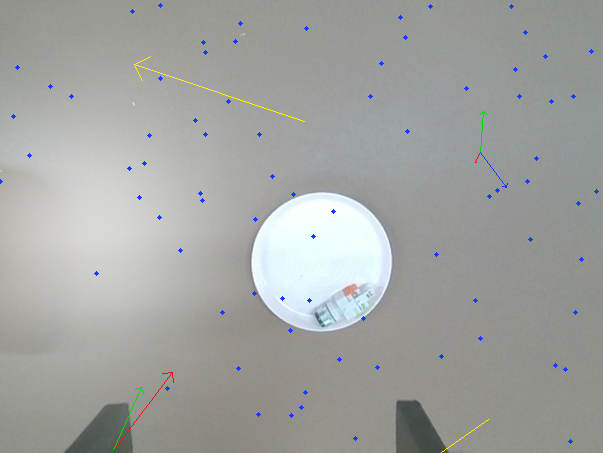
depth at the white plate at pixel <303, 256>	602 mm
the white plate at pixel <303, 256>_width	185 mm
